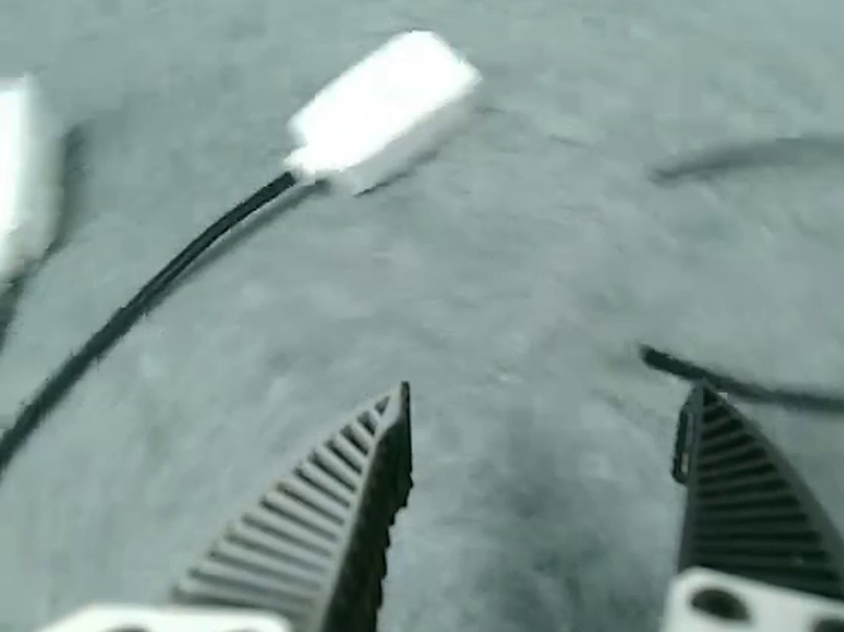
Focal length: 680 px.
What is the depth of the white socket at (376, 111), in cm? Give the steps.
Real size ≈ 3.4 cm
Edges: (347, 70), (413, 161)
Size in pixels = √((413 − 347)² + (161 − 70)²) = 112 px
Depth = focal length × real size / size in pixels = 680 × 3.4 / 112 = 20.6 cm
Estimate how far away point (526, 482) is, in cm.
17.1
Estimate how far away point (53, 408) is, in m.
0.180
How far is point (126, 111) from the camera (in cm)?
23.0
